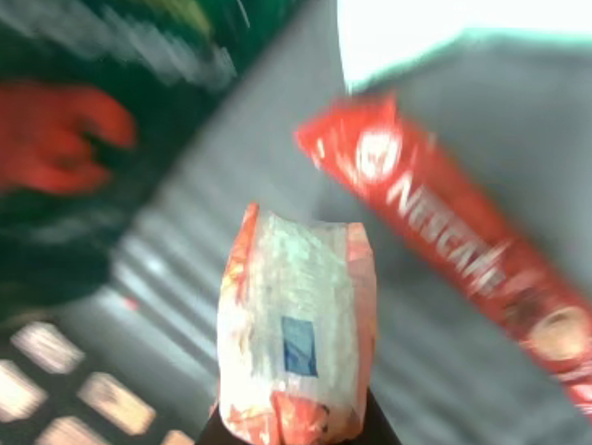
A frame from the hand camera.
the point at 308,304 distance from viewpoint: 0.08 m
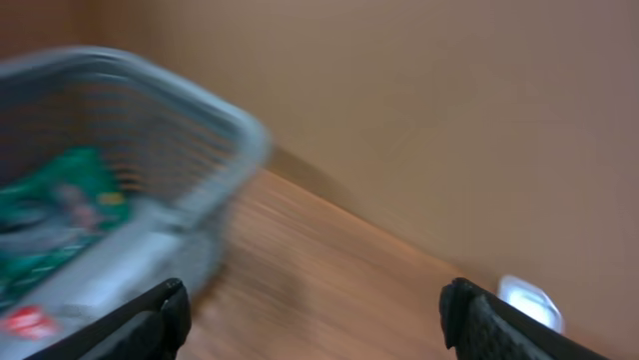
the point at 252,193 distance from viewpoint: 0.68 m
